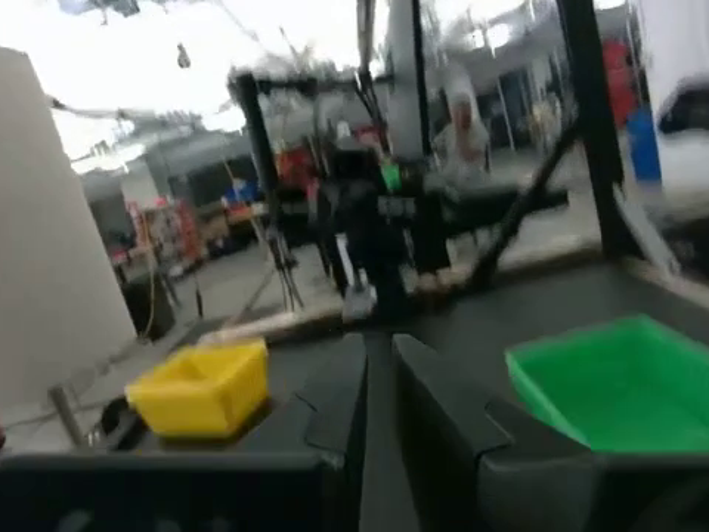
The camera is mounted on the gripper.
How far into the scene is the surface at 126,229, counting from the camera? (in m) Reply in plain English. 4.25 m or so.
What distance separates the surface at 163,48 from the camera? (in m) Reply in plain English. Approximately 4.08 m.
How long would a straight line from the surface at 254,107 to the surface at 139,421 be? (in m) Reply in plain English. Best guess: 0.77 m.
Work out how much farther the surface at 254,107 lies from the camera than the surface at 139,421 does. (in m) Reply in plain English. It's 0.51 m farther away.
